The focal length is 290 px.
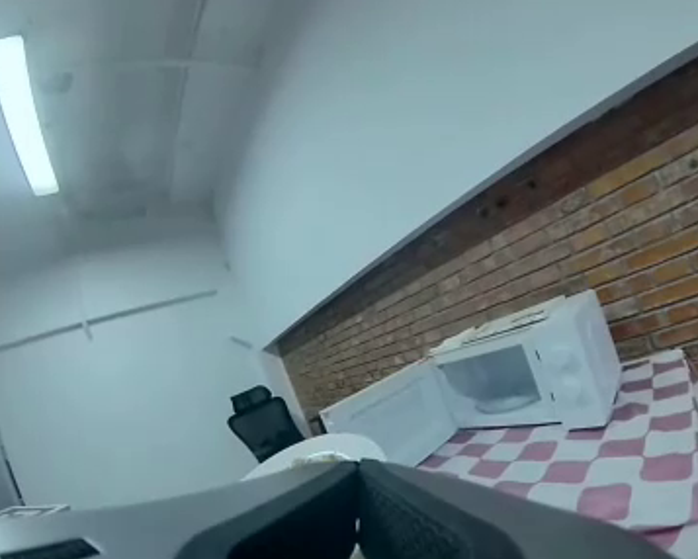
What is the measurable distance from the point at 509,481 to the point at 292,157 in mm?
1736

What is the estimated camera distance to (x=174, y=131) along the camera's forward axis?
207.1cm

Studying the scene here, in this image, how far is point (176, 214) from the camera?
2929mm

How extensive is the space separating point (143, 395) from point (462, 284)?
103.29 inches

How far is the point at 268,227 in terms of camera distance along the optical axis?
6.677ft

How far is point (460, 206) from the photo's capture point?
1060 mm

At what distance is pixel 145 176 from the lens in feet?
7.671

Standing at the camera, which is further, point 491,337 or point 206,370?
point 206,370

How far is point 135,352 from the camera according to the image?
7.415 feet

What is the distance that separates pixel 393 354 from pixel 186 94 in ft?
7.253

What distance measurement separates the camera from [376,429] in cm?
65.8

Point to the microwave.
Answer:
(530, 370)

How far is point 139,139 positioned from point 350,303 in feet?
6.801

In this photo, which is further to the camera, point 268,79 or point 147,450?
point 147,450

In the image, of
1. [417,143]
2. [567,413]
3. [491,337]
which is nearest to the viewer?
[567,413]

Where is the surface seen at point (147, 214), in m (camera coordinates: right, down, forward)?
(-2.088, -0.720, 2.788)

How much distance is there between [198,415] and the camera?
228.1 centimetres

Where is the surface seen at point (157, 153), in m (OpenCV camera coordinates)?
(-1.576, -1.069, 2.180)
